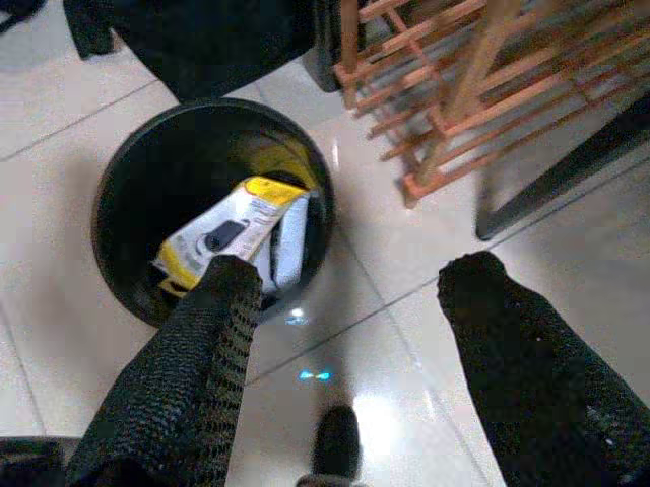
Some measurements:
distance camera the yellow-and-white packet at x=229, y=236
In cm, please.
Maybe 50.7 centimeters.

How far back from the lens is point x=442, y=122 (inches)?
Close to 15.2 inches.

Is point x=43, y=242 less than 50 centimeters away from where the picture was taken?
No.

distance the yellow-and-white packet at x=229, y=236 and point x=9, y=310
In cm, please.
My estimate is 42.2 centimeters.

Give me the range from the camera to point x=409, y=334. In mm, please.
Close to 599 millimeters.

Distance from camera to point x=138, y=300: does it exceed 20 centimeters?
Yes.

